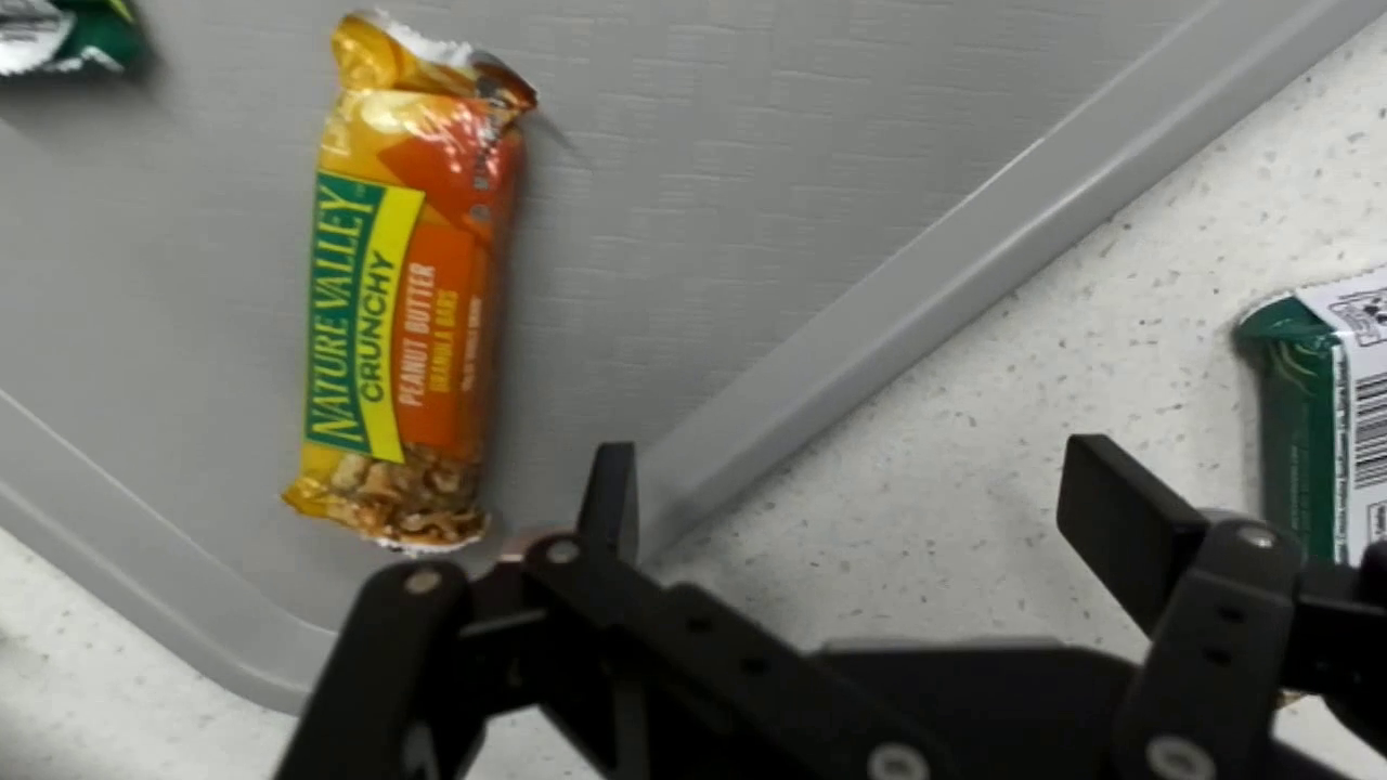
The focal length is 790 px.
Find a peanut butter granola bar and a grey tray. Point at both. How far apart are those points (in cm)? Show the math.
Peanut butter granola bar: at (406, 293), depth ≈ 17.6 cm
Grey tray: at (694, 195), depth ≈ 19.4 cm
Offset across the image ≈ 6.9 cm
Depth offset = 19.4 - 17.6 = 1.8 cm
Straight-line distance = √(offset across the image² + depth offset²) = √(6.9² + 1.8²) = 7.1 cm
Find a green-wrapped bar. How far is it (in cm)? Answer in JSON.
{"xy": [1317, 416], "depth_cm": 19.9}
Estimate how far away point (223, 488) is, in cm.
22.2
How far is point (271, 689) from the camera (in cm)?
22.9
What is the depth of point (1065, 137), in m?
0.19
